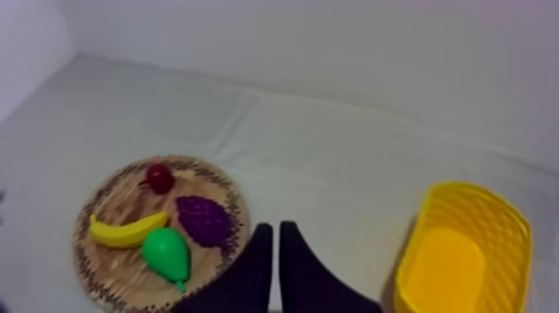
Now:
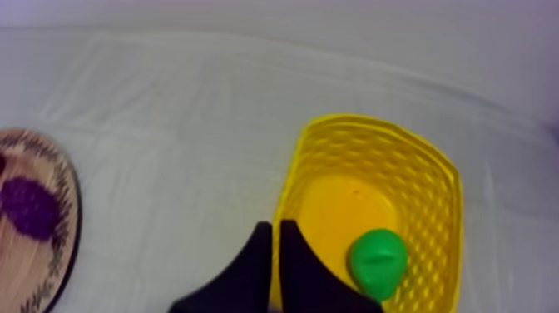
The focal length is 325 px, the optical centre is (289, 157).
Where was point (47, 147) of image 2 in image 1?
[218, 177]
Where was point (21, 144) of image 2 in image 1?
[191, 170]
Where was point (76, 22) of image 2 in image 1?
[234, 77]
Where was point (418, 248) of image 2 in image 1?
[498, 285]
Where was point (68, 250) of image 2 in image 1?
[235, 257]
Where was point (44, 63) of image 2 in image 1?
[207, 107]
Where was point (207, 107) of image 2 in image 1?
[352, 167]
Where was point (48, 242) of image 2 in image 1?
[217, 250]
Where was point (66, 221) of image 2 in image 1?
[237, 235]
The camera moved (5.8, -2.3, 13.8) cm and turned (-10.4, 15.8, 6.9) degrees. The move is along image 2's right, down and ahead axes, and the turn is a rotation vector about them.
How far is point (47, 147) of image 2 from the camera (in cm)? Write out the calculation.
In image 1: (218, 177)
Lens distortion: too large to triangulate
Depth by eye ≈ 33.4 cm
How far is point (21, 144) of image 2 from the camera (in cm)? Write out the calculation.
In image 1: (191, 170)
Lens distortion: too large to triangulate
Depth by eye ≈ 33.1 cm
